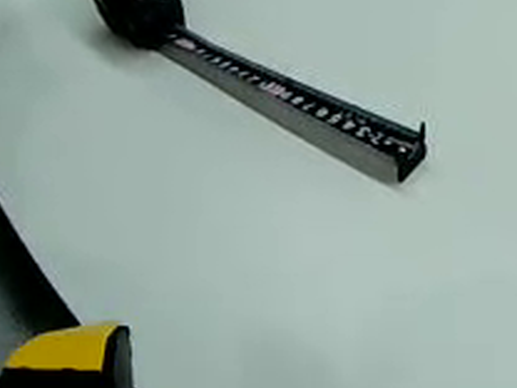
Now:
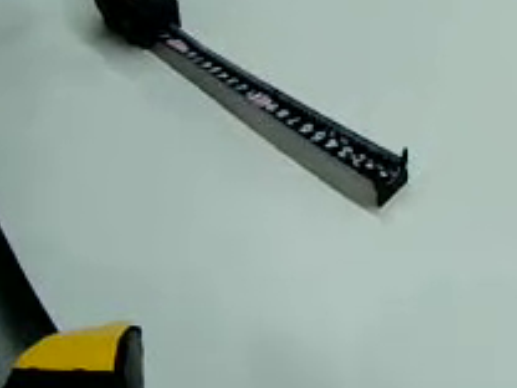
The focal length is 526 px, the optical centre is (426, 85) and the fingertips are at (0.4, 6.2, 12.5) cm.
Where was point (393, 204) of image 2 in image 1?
[414, 178]
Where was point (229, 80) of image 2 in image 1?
[240, 73]
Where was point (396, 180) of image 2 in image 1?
[416, 154]
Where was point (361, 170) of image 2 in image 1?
[380, 147]
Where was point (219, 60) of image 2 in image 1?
[228, 55]
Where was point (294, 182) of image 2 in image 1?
[310, 165]
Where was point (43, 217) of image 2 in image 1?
[54, 215]
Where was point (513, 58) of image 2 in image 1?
[516, 38]
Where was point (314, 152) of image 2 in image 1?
[331, 134]
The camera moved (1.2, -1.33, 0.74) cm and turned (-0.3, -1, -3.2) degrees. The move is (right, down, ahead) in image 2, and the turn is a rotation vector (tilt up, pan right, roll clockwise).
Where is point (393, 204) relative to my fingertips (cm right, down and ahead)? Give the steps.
Match in image 1: (414, 178)
Lens distortion: small
Corrected for the turn = (414, 178) rotated by (0.3, 1, 3.2) degrees = (418, 175)
Shift in y = 175 - 204 = -29 px
Pixels from centre = 175 - 85 = 90 px
Depth = (focal length · move down - pixels from centre · move ahead) / shift = (526 · (-1.33) - 90 · 0.74) / (-29) = (-699.58 - 66.6) / (-29) = -766.18 / (-29) = 26.4 cm
Right of the camera = (x - centre x) · depth / focal length = (393 - 426) · 26.4 / 526 = -1.7 cm
Down from the camera = (y - centre y) · depth / focal length = (204 - 85) · 26.4 / 526 = 6.0 cm
Offset = (right, down, depth) - fingertips = (-1.7, 6.0, 26.4) - (0.4, 6.2, 12.5) = (-2.1, -0.2, 13.9) cm
If I closed now, would that point be between the fingertips? no
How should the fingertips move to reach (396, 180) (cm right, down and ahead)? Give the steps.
Match in image 1: (416, 154)
Lens distortion: small
Corrected for the turn = (416, 154) rotated by (0.3, 1, 3.2) degrees = (421, 151)
Shift in y = 151 - 180 = -29 px
Pixels from centre = 151 - 85 = 66 px
Depth = (focal length · move down - pixels from centre · move ahead) / shift = (526 · (-1.33) - 66 · 0.74) / (-29) = (-699.58 - 48.84) / (-29) = -748.42 / (-29) = 25.8 cm
Right of the camera = (x - centre x) · depth / focal length = (396 - 426) · 25.8 / 526 = -1.5 cm
Down from the camera = (y - centre y) · depth / focal length = (180 - 85) · 25.8 / 526 = 4.7 cm
Offset = (right, down, depth) - fingertips = (-1.5, 4.7, 25.8) - (0.4, 6.2, 12.5) = (-1.9, -1.5, 13.3) cm
If I closed now, would that point be between the fingertips? no
